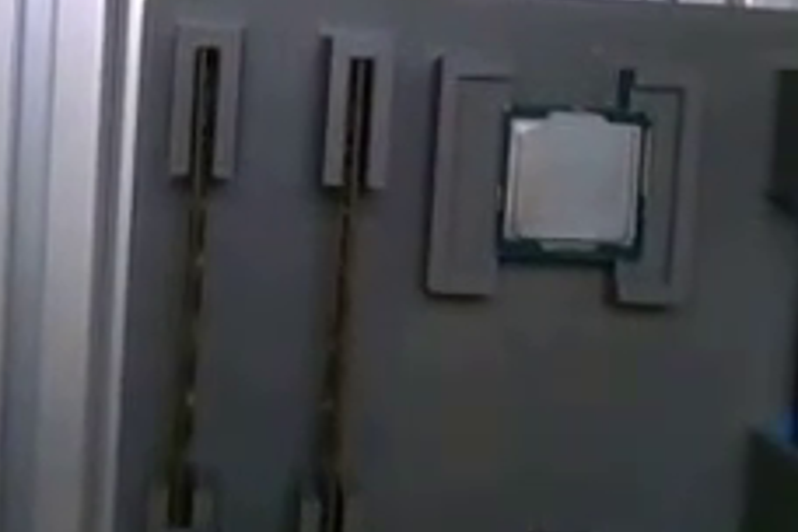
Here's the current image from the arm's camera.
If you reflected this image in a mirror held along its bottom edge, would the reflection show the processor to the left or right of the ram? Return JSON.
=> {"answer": "right"}
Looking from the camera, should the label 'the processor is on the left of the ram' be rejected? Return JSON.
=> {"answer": "yes"}
